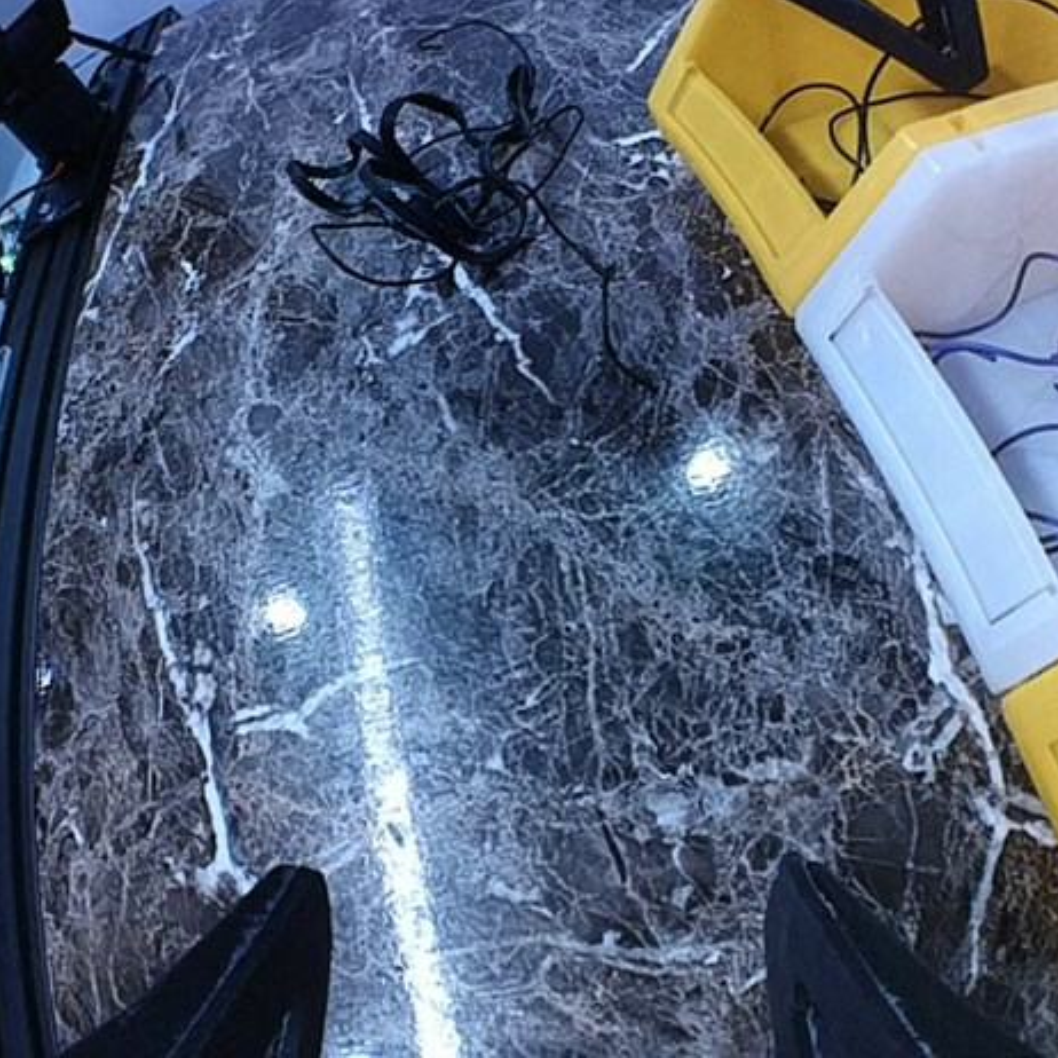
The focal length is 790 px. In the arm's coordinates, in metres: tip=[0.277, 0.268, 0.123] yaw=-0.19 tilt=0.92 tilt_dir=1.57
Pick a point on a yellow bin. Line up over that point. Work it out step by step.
Yellow bin: pixel (745, 49)
Going straight down, the gripper lands at: (650, 881)
Error right in the picture ≈ 0.062 m
Error up in the picture ≈ 0.272 m
Picture right, in the arm's axes = (cos(yaw), sin(yaw)) = (cos(-0.19), sin(-0.19)) = (0.982, -0.189)
Picture up, in the arm's axes = (-sin(yaw), cos(yaw)) = (0.189, 0.982)
Move = error right × picture right + error up × picture up = 0.062 × (0.982, -0.189) + 0.272 × (0.189, 0.982) = (0.112, 0.255) m
New position = tip + move = (0.277, 0.268) + (0.112, 0.255) = (0.389, 0.523) m
Length of the move = √(0.112² + 0.255²) = 0.279 m
Lined up before moving (within 0.02 m)? 0.279 ≥ 0.02, so no
